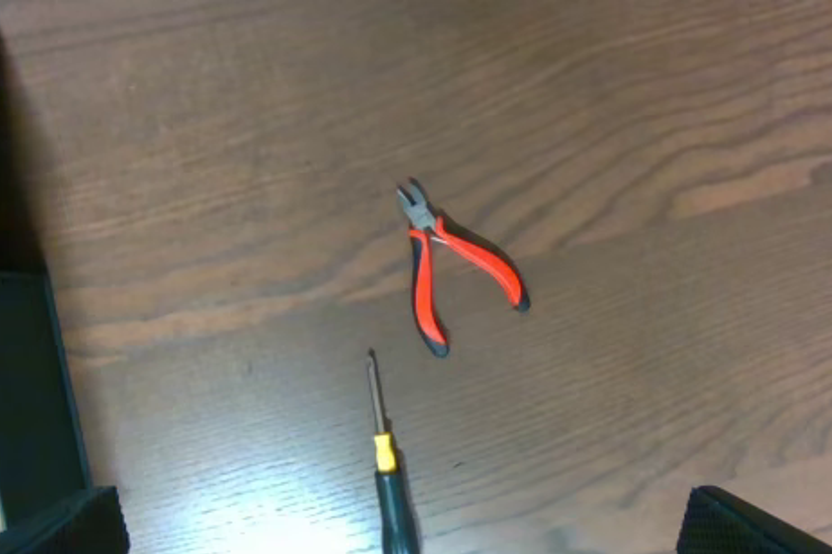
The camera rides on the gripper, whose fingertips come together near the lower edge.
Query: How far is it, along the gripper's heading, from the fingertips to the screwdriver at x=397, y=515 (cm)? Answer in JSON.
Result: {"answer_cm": 21}
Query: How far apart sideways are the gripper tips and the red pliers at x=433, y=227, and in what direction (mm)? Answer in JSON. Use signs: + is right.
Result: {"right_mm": 20}
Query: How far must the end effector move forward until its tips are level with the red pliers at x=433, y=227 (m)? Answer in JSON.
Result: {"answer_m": 0.29}
